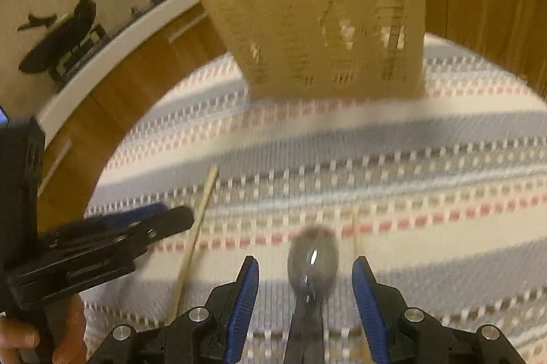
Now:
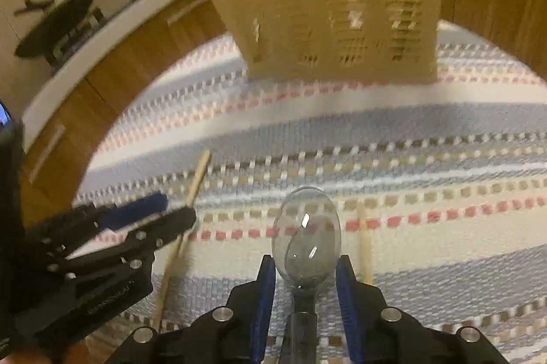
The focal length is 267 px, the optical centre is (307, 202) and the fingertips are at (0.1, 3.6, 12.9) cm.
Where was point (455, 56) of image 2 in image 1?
[443, 70]
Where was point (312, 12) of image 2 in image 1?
[307, 37]
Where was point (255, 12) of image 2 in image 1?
[253, 37]
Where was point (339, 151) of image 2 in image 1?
[335, 164]
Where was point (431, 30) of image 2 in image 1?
[417, 50]
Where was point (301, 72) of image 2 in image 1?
[299, 93]
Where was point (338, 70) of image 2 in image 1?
[332, 90]
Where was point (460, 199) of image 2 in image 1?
[445, 205]
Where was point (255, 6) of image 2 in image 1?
[254, 32]
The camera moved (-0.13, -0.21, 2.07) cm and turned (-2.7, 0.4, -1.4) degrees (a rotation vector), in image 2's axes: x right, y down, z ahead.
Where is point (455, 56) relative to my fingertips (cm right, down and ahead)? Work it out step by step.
Match in image 1: (443, 70)
Lens distortion: too large to triangulate
Depth ≈ 20.8 cm
Right of the camera ≈ 14.9 cm
Down from the camera ≈ -14.7 cm
From the fingertips = (right, down, depth) − fingertips = (14.9, -14.7, 20.8) − (0.1, 3.6, 12.9) = (14.8, -18.3, 7.9) cm
If I closed now, would that point be between the fingertips? no
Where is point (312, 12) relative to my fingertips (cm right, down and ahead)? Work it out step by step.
Match in image 1: (307, 37)
Lens distortion: too large to triangulate
Depth ≈ 16.2 cm
Right of the camera ≈ 0.4 cm
Down from the camera ≈ -14.2 cm
From the fingertips = (right, down, depth) − fingertips = (0.4, -14.2, 16.2) − (0.1, 3.6, 12.9) = (0.3, -17.8, 3.3) cm
If I closed now, would that point be between the fingertips? no
